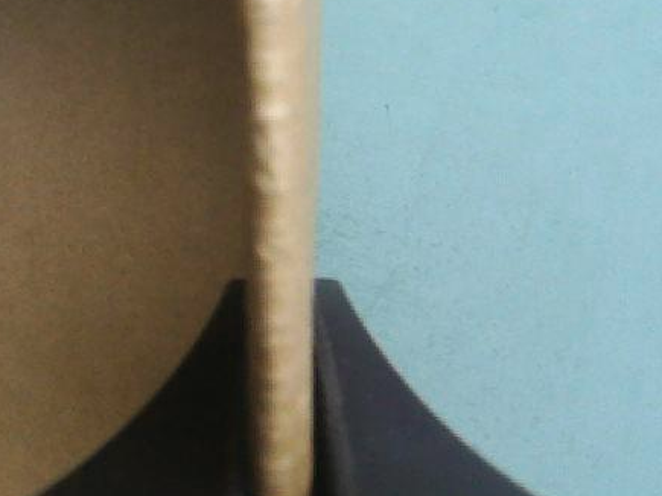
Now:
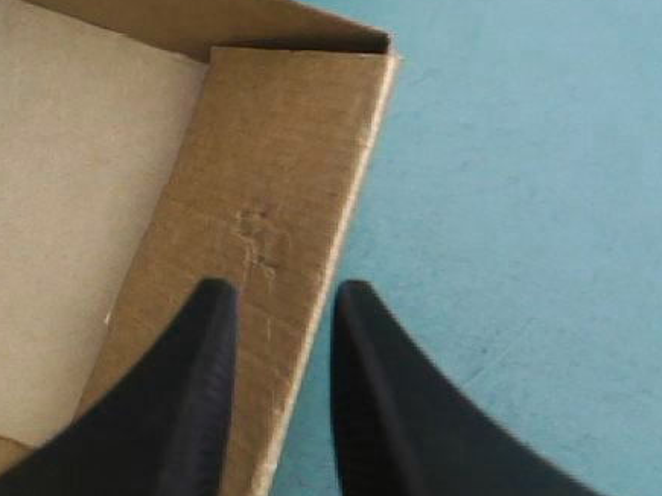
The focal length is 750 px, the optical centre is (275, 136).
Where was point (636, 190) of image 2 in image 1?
[320, 91]
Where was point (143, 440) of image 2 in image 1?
on the gripper
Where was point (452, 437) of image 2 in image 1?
on the gripper
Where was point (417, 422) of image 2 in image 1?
on the gripper
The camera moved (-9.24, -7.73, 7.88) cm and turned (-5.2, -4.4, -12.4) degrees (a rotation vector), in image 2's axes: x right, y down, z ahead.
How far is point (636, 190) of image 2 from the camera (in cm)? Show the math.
In image 1: (320, 91)
Lens distortion: small
Without the rotation = (320, 91) rotated by (5.2, 4.4, 12.4) degrees = (395, 39)
Shift in x = 395 − 636 = -241 px
Pixels from centre = 395 − 275 = 120 px
Depth = (focal length × move right − pixels from centre × move ahead) ÷ shift = (750 × (-9.24) − 120 × 7.88) ÷ (-241) = (-6930 − 945.6) ÷ (-241) = -7875.6 ÷ (-241) = 32.7 cm
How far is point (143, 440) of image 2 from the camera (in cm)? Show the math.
In image 1: it moves with the camera, so can't triangulate
Estimated depth ≈ 7.4 cm
